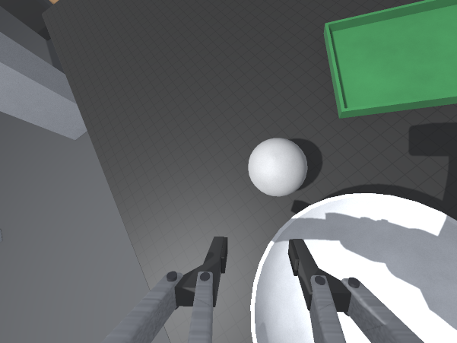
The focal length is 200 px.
How far is the ball displaced sideways from the gripper fingers?
Answer:
About 0.019 metres to the right.
I need to know which of pixel (157, 101) and the bowl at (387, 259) is closer to the gripper fingertips.
Answer:
The bowl is nearest.
you're the gripper. is the tray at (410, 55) less than 0.2 metres from your fingertips? Write 1 for yes and 0 for no.
Answer:
0
For the ball, give the up-or-down offset from the gripper's boresight in the wrist image.
Answer:
Estimate: 0.033 metres up.
